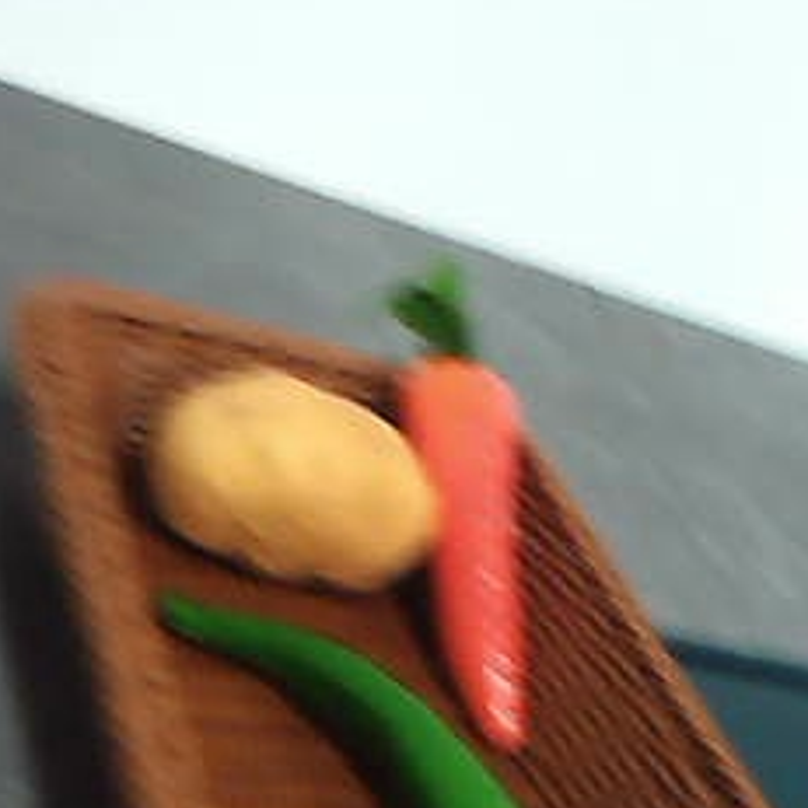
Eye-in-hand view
(1) Quick one: is the potato at [295, 477] under 10 cm wide? Yes or no?
Solution: Yes
(2) Actual length of the potato at [295, 477], please. In cm, please. No need to be exact. Answer in a sentence.
Solution: Measured along its longest side, the potato at [295, 477] is about 10 cm.
(3) Nearer to camera: the carrot at [473, 533], or the pepper at [362, 722]? Answer in a sentence.
Solution: Of the carrot at [473, 533] and the pepper at [362, 722], nearest the camera position is the pepper.
